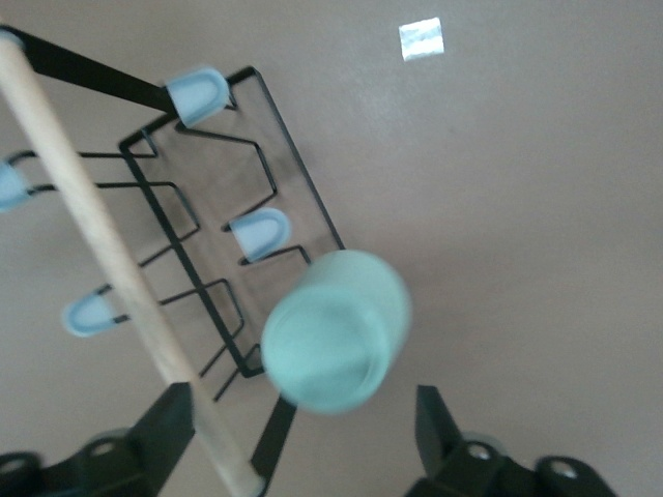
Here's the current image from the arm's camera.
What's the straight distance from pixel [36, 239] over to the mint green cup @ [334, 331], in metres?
around 0.329 m
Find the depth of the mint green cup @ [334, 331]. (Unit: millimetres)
around 184 mm
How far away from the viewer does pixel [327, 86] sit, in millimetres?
around 310 mm
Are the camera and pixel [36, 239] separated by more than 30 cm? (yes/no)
yes
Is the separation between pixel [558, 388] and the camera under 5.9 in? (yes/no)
no
